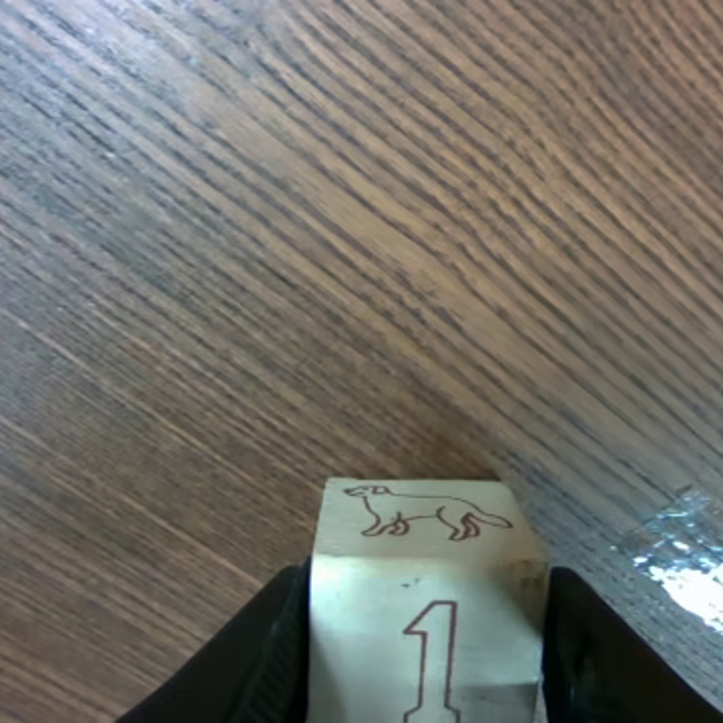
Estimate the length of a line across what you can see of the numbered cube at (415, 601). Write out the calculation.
Physical span ~ 2.9 cm
Opposite edges: (310, 600), (545, 604)
Apparent span = sqrt((545 - 310)**2 + (604 - 600)**2) = 235 px
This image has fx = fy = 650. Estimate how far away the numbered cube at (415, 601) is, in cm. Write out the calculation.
Distance from the camera = focal length * physical span / apparent span = 650 * 2.9 / 235 = 8.0 cm
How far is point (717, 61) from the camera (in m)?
0.100
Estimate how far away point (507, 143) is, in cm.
10.0
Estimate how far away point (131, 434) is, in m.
0.104
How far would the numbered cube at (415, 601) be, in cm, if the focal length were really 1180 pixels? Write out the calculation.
Distance from the camera = focal length * physical span / apparent span = 1180 * 2.9 / 235 = 14.6 cm
